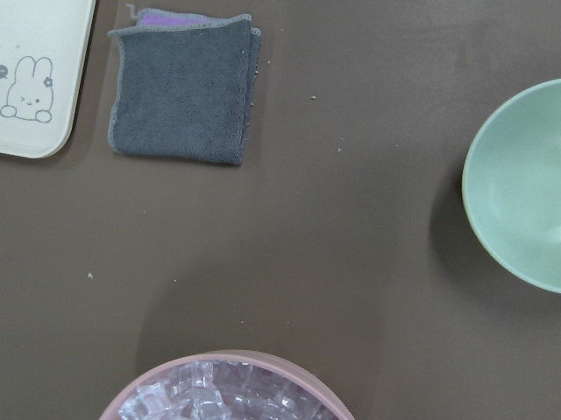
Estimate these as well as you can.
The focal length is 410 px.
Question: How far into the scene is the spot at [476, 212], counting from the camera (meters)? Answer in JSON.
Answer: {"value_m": 0.270}

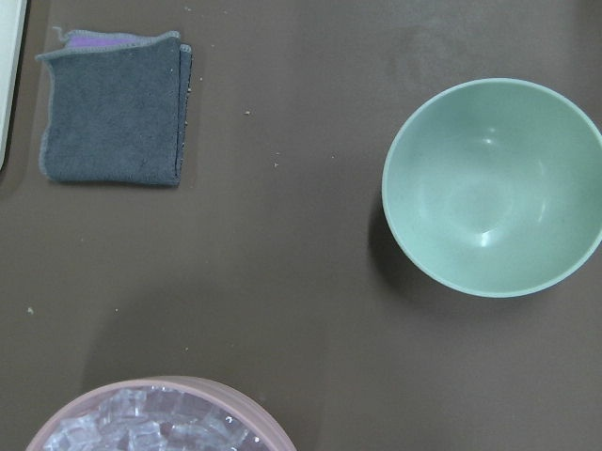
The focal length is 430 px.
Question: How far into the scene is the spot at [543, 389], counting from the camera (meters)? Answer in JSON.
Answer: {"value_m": 0.307}

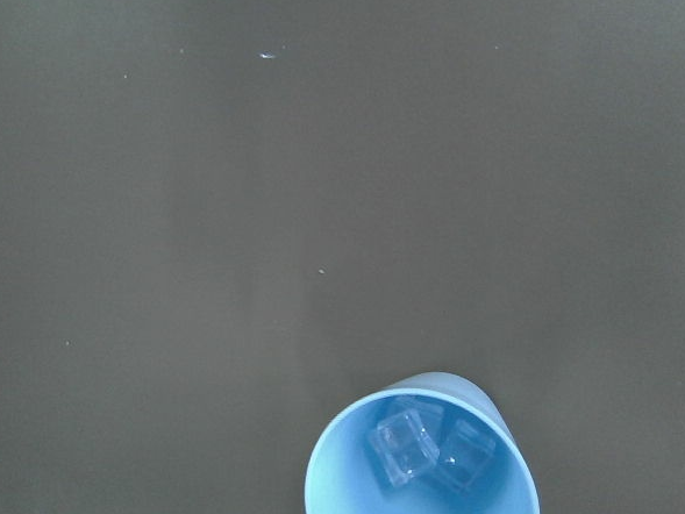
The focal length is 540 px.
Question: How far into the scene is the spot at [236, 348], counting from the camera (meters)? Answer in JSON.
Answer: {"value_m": 0.284}

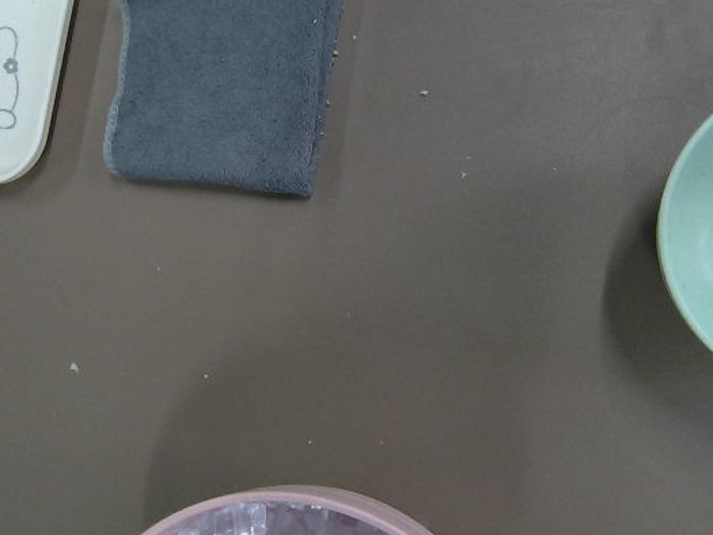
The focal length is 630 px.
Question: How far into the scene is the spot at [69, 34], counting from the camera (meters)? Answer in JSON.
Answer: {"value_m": 0.388}

